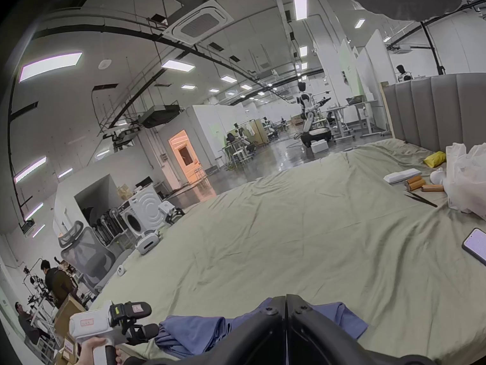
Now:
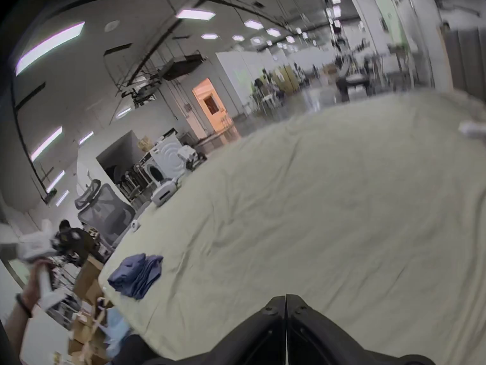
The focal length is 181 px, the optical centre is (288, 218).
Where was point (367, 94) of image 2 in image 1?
[329, 145]
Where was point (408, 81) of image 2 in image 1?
[366, 129]
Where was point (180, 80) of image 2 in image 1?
[158, 129]
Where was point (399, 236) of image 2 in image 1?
[319, 268]
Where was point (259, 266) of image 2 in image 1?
[231, 295]
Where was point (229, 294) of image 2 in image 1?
[212, 314]
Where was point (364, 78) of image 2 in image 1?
[326, 131]
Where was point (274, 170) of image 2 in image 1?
[241, 228]
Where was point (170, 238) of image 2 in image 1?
[160, 281]
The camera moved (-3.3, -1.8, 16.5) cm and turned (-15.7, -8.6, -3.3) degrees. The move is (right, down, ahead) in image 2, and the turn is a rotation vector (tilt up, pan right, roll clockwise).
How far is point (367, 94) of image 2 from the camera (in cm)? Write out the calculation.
Same point in image 1: (329, 145)
Lens distortion: too large to triangulate
Depth by eye ≈ 266.0 cm
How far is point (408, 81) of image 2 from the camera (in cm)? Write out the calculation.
Same point in image 1: (366, 129)
Lens distortion: too large to triangulate
Depth by eye ≈ 256.4 cm
